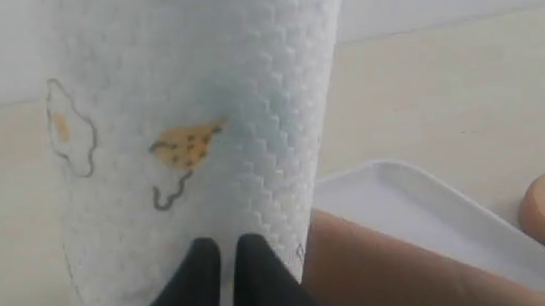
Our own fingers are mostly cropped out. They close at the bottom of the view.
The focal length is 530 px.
Input: Next target the paper towel roll at (197, 85): what gripper-frame move gets the fingertips there? I need it in inches. Reply in plain English.
Output: For the tool tip to get to the paper towel roll at (197, 85), move it 0.3in to the left, 1.8in up and 0.4in forward.
Input: how much distance between gripper fingers and the tray at (402, 187)
I need it in inches. Reply in plain English.
Output: From the end effector fingertips to the tray at (402, 187) it is 12.4in.
